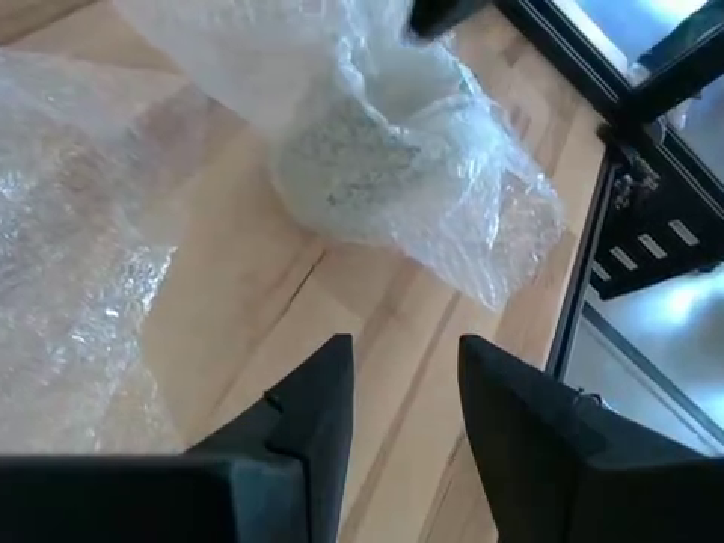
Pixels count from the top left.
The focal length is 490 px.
What's the spacing between the jaw tips and the bubble wrap at 32,166, in inches? Round it. Answer in JSON. Answer: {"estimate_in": 9}
